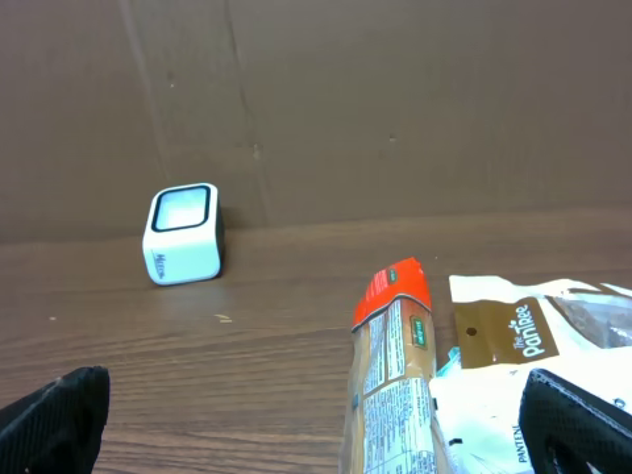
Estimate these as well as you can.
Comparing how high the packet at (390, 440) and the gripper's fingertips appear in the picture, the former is lower.
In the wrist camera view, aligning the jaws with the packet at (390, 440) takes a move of 4.0 centimeters to the right and 11.9 centimeters down.
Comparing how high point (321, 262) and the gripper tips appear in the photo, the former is higher.
